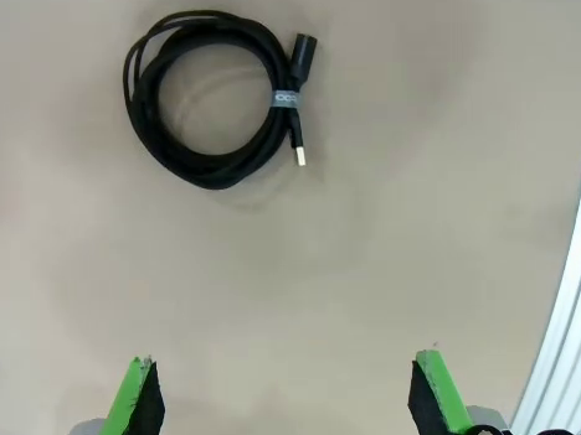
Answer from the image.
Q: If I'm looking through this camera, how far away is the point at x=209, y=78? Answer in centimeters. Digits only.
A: 31.9
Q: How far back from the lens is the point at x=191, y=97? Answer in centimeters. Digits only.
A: 32.4
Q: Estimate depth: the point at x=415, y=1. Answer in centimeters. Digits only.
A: 28.4
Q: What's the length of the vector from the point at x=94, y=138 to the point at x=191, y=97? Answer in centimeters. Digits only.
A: 9.2
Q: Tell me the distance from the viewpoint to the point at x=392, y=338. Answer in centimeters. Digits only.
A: 33.4
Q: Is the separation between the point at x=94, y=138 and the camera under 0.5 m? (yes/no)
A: Yes
